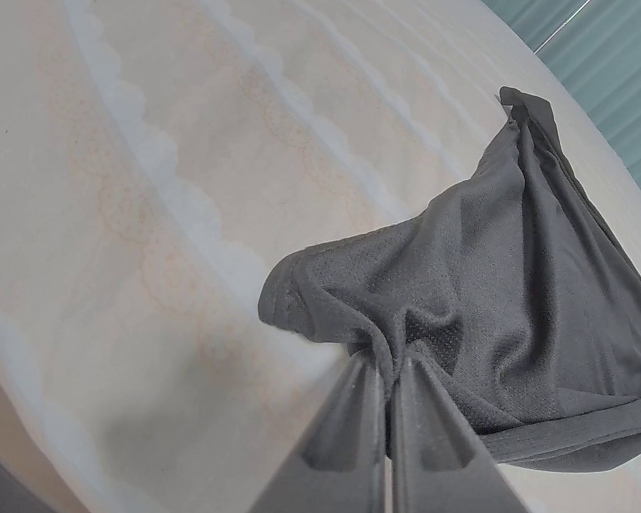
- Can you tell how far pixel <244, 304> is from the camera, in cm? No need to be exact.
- approximately 10 centimeters
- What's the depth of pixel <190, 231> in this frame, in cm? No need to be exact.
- approximately 10 centimeters
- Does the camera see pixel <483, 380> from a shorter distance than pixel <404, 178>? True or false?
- true
